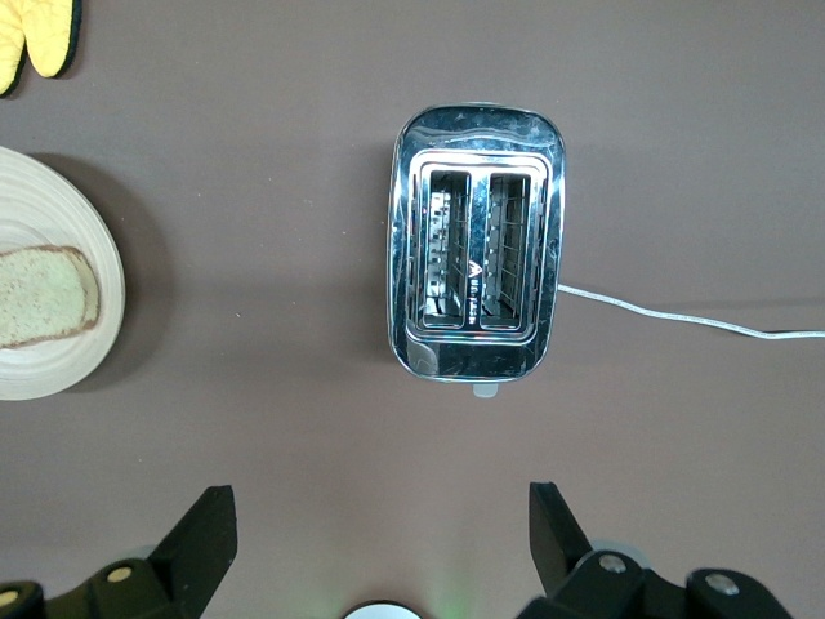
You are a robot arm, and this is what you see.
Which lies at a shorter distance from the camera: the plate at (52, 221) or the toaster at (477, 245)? The toaster is closer.
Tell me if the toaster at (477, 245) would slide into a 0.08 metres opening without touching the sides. no
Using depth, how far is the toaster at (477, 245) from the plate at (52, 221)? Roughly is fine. Somewhere around 0.51 metres.
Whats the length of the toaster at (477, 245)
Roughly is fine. 0.24 metres.
